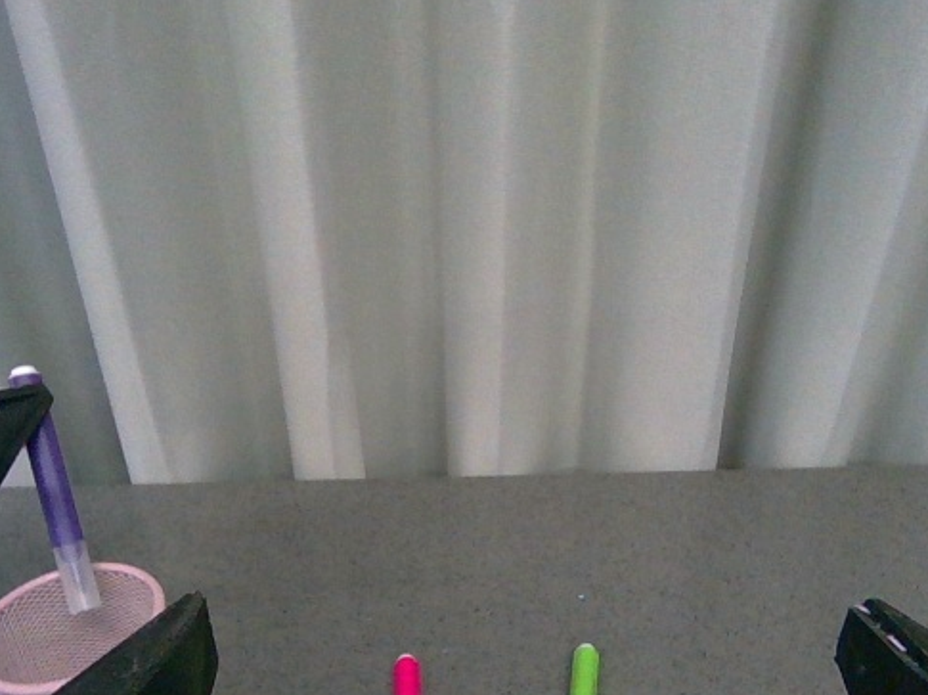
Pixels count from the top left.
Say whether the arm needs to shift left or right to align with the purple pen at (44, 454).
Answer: Left
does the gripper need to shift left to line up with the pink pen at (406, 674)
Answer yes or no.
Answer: Yes
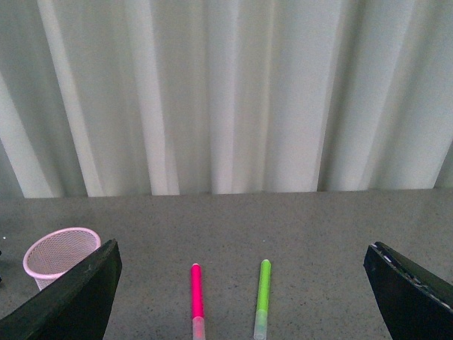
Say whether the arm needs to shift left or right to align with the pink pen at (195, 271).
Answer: Left
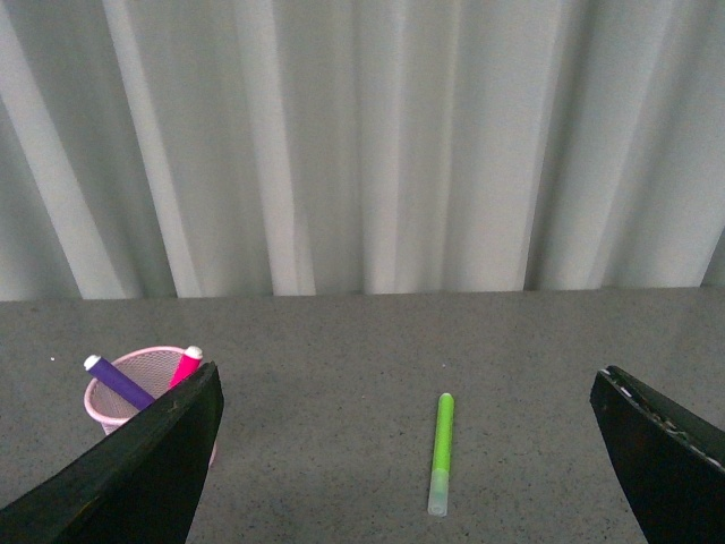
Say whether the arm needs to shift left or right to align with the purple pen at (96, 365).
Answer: Left
